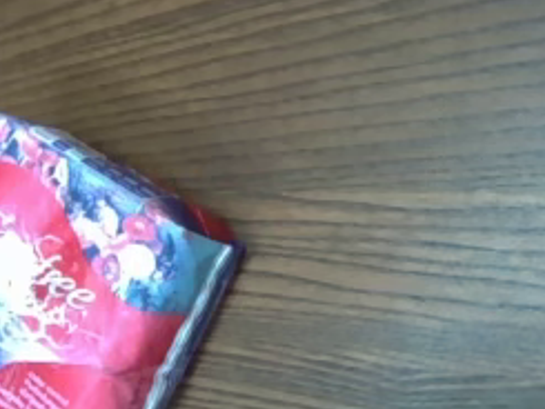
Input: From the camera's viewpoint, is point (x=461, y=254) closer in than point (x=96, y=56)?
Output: yep
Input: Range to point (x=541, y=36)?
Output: ~293 mm
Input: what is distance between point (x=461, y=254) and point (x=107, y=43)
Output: ~213 mm
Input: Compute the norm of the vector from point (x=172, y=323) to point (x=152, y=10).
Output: ~169 mm
